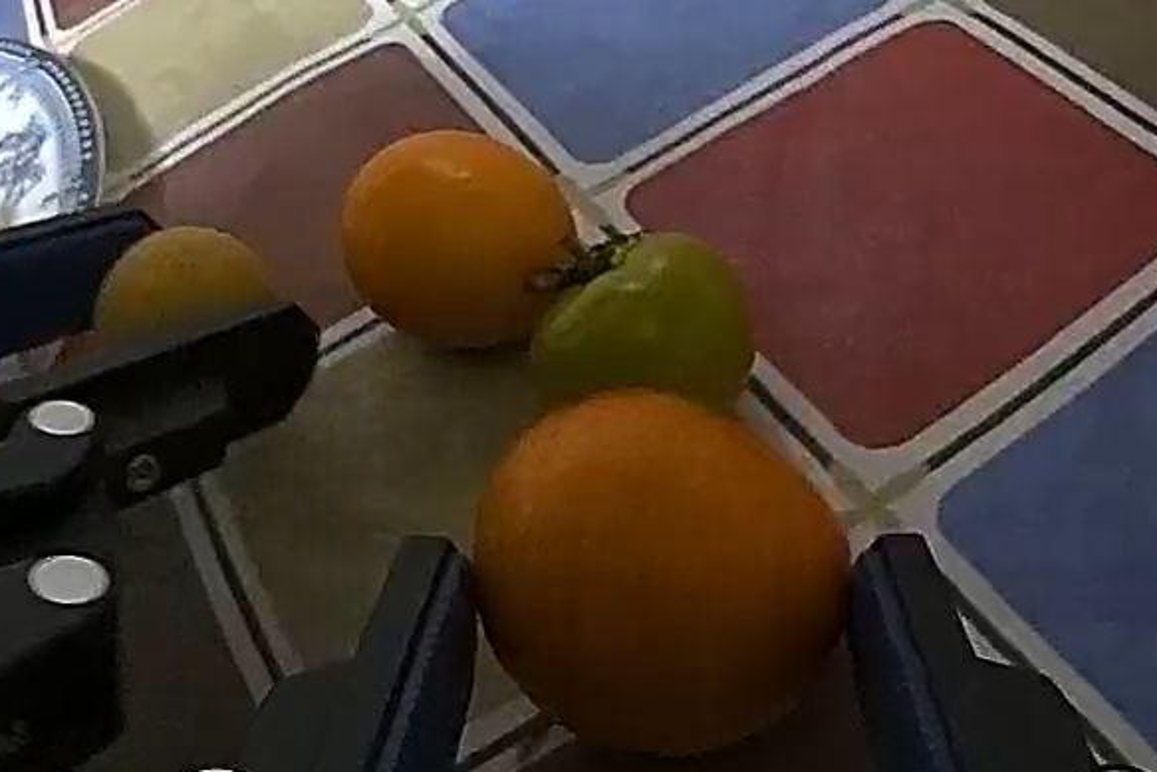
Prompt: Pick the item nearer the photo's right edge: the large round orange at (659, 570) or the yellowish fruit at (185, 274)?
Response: the large round orange

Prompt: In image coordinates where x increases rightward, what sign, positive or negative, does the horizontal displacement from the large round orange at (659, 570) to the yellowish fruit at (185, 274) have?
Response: negative

